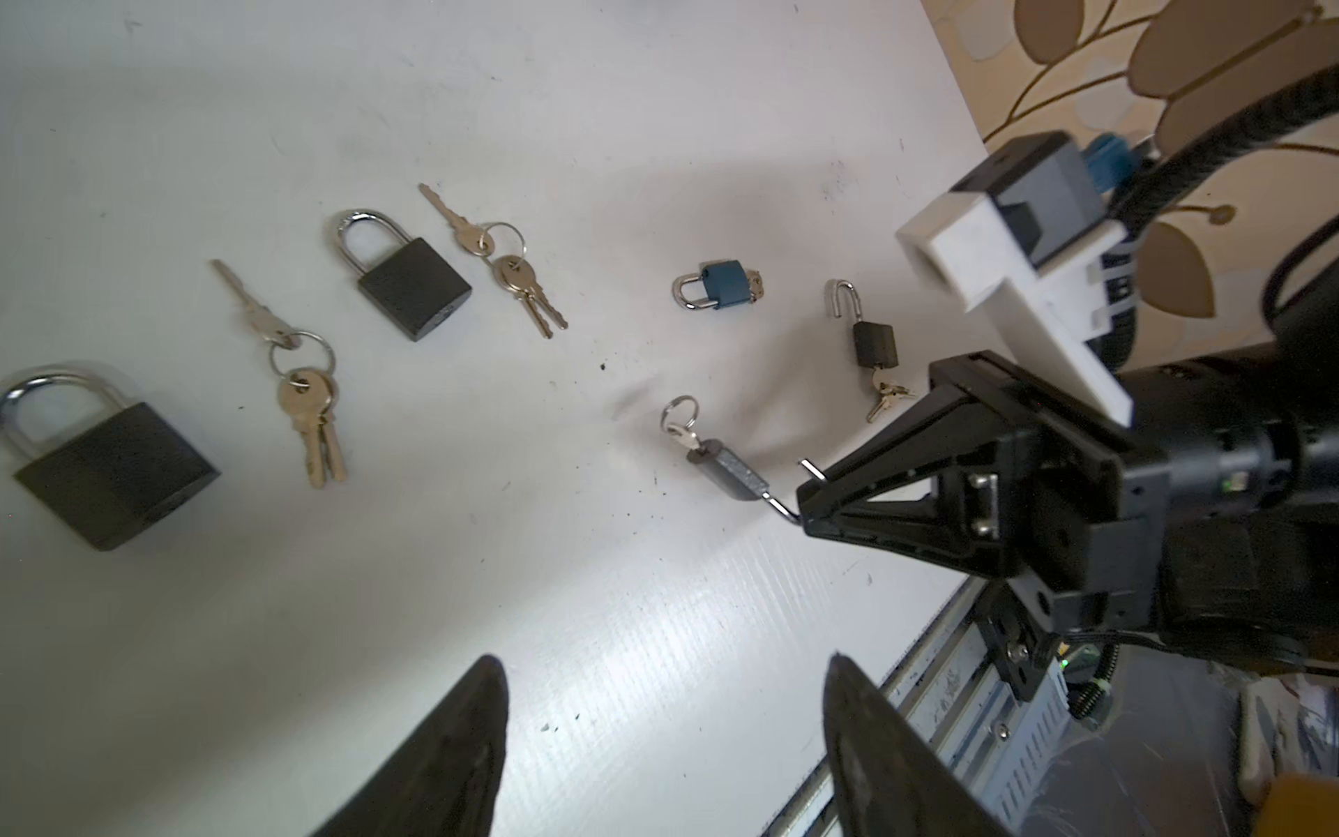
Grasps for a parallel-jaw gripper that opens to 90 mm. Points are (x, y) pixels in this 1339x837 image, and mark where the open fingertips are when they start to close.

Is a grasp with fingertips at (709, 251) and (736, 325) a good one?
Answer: Yes

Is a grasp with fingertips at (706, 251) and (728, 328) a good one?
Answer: Yes

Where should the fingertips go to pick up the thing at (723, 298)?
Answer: [[716, 251], [741, 325]]

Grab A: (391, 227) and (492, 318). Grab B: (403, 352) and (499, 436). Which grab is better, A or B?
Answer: A

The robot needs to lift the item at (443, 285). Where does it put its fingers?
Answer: [[367, 246], [464, 340]]

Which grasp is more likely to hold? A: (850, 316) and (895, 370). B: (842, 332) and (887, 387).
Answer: A

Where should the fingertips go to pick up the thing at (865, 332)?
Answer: [[860, 296], [888, 397]]

